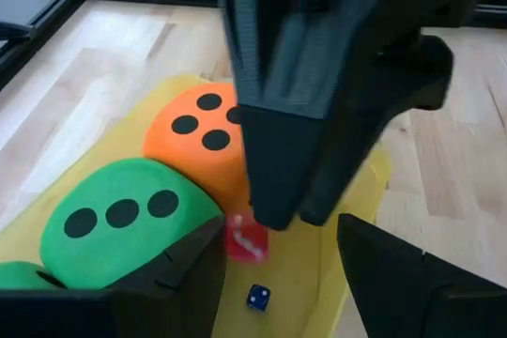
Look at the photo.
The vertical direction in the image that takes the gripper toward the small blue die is down.
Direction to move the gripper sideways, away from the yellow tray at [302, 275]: left.
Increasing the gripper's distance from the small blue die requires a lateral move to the right.
